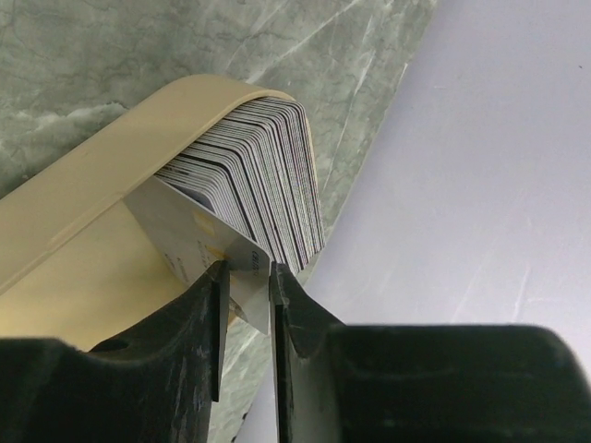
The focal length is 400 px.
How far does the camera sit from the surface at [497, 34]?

roughly 13.8 inches

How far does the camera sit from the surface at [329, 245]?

roughly 16.0 inches

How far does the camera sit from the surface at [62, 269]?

roughly 6.1 inches

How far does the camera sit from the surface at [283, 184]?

roughly 6.4 inches

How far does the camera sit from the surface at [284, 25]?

roughly 7.8 inches

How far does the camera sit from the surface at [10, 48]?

roughly 4.4 inches

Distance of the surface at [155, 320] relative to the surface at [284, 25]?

roughly 6.5 inches

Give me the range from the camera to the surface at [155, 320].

roughly 3.4 inches

